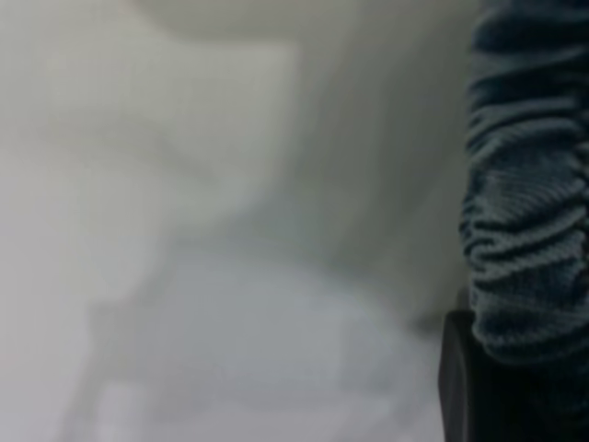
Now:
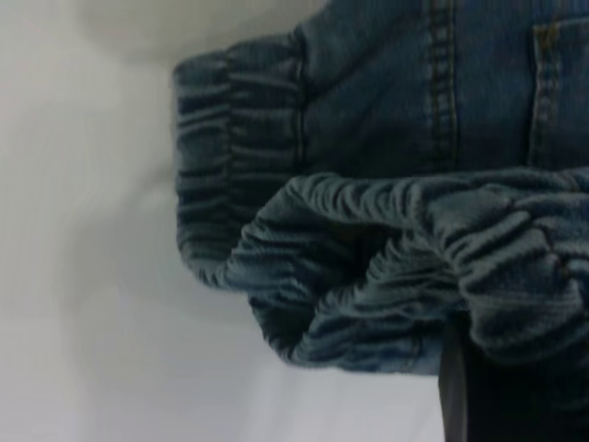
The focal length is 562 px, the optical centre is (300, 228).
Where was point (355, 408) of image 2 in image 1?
out of view
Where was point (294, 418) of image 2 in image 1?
out of view
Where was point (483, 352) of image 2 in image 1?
on the gripper
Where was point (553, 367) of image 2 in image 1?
on the gripper
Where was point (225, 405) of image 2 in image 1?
out of view
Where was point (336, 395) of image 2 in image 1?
out of view
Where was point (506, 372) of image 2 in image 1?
on the gripper
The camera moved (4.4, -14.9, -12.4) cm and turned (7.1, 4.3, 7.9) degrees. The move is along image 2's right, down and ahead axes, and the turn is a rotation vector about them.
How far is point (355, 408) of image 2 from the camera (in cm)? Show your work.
Match in image 1: out of view, so can't triangulate
Depth ≈ 23.3 cm
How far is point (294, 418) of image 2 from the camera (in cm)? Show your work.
Match in image 1: out of view, so can't triangulate
Depth ≈ 22.8 cm
